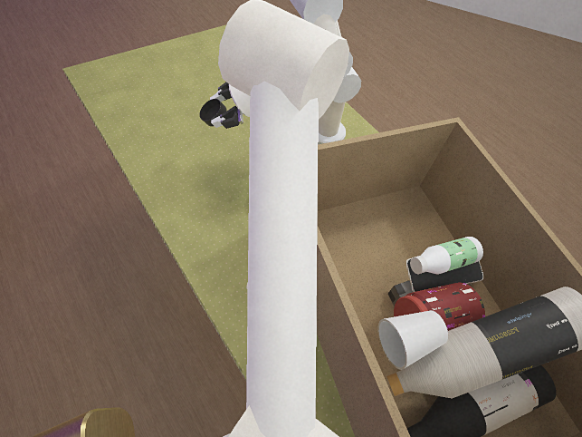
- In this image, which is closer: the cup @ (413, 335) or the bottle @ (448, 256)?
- the cup
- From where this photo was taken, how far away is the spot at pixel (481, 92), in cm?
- about 240.4cm
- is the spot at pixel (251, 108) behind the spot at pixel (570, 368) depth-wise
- no
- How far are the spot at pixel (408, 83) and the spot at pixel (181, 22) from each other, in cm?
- about 160.4cm
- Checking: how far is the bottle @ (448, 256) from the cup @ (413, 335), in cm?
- about 20.0cm
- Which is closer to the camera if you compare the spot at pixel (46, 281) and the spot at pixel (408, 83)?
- the spot at pixel (46, 281)
